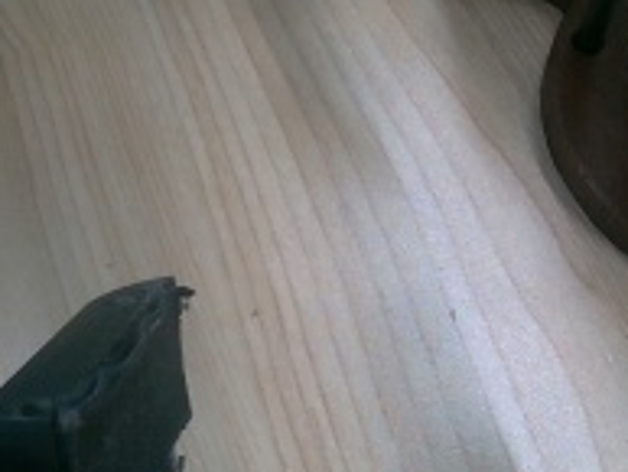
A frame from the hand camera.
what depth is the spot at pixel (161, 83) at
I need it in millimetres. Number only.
200
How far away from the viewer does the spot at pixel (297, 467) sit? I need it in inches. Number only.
6.0
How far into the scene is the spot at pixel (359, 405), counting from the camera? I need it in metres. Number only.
0.157
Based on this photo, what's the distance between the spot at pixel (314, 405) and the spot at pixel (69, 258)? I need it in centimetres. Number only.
7.1
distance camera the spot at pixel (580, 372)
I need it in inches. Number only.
6.1
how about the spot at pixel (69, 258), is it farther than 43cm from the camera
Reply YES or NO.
NO
